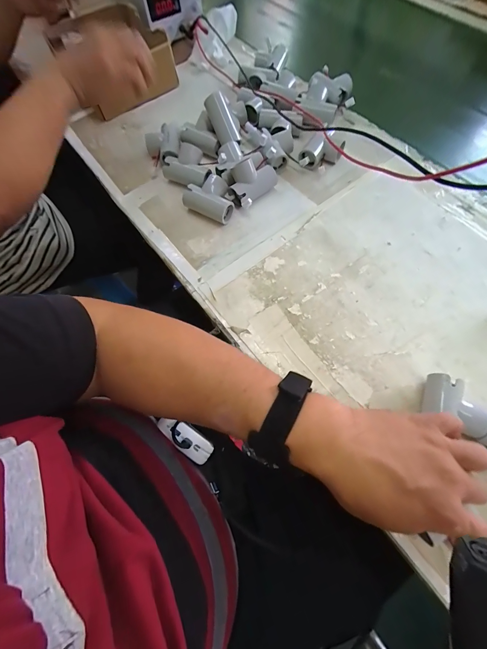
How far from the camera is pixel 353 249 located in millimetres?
412

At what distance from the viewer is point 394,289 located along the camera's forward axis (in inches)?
15.25

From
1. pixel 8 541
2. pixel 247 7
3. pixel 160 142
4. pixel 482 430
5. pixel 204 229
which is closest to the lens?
pixel 8 541

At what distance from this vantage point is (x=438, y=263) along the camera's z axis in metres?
0.40

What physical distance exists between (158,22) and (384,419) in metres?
0.85

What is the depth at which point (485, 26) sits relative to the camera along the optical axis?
2.148ft

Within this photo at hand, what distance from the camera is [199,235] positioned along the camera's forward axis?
440 mm

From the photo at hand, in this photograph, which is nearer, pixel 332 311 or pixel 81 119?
pixel 332 311

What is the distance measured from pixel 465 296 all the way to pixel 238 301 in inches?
11.67

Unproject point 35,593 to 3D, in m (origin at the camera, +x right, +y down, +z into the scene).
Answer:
(-0.117, 0.153, 0.164)

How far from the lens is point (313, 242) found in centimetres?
42.2

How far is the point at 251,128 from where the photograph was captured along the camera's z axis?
51.3 centimetres

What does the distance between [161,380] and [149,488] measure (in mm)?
108

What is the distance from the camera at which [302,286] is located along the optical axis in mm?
394

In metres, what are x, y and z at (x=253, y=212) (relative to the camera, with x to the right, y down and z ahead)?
(0.015, -0.175, 0.452)

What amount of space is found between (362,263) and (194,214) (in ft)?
0.88

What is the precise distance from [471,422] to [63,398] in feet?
1.24

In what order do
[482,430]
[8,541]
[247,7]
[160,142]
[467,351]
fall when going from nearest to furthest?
[8,541] → [482,430] → [467,351] → [160,142] → [247,7]

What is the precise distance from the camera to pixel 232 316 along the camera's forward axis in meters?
0.38

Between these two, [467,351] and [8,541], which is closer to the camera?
[8,541]

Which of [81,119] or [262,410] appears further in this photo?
[81,119]

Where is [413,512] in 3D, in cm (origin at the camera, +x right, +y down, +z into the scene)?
(12.1, 13.4, 20.7)

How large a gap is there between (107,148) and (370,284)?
542 mm
